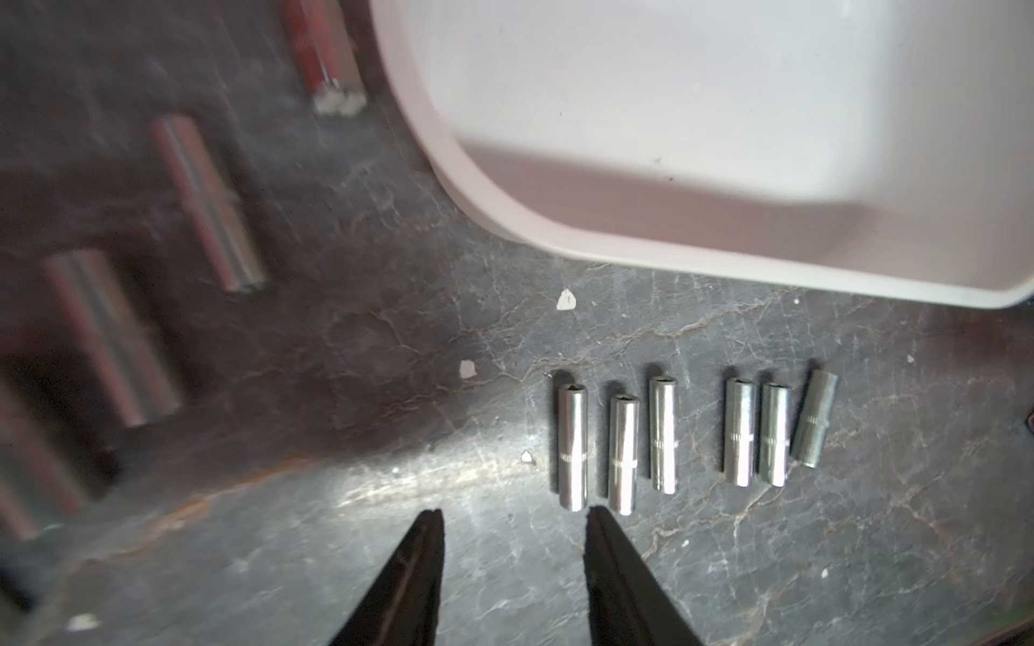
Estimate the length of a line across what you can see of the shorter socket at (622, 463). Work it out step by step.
Real size ~ 5.2 cm
Edge pixels: (620, 514), (625, 394)
Size in pixels = sqrt((625 - 620)**2 + (514 - 394)**2) = 120 px
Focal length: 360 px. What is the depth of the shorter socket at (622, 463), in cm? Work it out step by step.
Distance from the camera = focal length * real size / size in pixels = 360 * 5.2 / 120 = 15.6 cm
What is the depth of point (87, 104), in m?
0.107
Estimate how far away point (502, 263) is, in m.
0.143
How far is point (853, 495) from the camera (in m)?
0.207
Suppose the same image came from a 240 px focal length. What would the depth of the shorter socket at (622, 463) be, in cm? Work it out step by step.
Distance from the camera = focal length * real size / size in pixels = 240 * 5.2 / 120 = 10.4 cm
